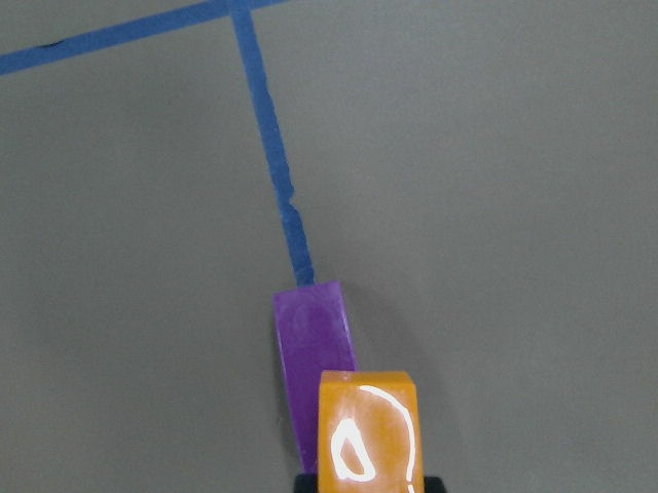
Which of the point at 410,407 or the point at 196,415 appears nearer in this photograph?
the point at 410,407

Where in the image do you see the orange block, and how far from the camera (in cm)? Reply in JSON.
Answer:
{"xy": [368, 432], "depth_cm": 15.0}

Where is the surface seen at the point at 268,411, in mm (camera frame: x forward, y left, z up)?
(230, 30, -81)

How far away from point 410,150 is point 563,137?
7.5 cm

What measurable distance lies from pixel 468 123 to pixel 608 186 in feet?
0.24

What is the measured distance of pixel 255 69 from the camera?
0.24m

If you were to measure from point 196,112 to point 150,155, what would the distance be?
31 millimetres

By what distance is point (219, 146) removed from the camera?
0.24 meters

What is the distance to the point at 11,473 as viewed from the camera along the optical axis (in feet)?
0.76

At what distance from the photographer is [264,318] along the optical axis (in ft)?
0.76

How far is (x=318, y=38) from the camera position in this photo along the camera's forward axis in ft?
0.78

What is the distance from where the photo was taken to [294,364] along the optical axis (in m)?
0.20

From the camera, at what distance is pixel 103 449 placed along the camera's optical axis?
231 millimetres

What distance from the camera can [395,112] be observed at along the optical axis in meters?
0.23

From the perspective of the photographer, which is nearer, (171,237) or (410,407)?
(410,407)

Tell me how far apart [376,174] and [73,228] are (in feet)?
0.50

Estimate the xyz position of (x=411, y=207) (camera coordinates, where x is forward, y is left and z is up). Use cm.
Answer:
(23.3, -4.0, 1.8)

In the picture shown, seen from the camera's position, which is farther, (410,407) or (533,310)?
(533,310)
